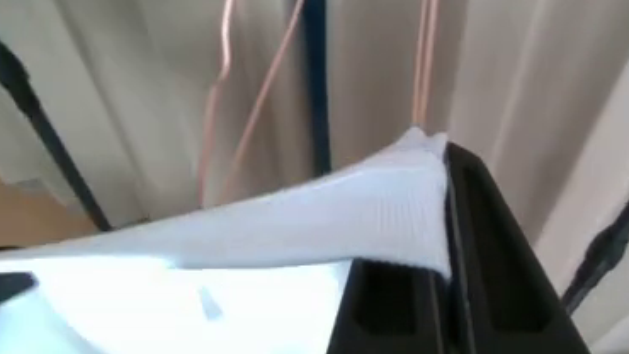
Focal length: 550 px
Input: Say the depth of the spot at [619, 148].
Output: 66.4 cm
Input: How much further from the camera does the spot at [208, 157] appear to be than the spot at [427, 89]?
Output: 29.2 cm
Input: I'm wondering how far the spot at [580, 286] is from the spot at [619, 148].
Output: 20.5 cm
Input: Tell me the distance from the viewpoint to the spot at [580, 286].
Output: 57.6 cm
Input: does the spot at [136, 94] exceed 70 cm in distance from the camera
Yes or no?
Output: Yes
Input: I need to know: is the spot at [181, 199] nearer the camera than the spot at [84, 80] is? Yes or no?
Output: No
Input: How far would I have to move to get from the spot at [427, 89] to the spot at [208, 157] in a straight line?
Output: 46.4 cm
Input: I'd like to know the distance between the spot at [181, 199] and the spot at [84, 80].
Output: 33.5 cm
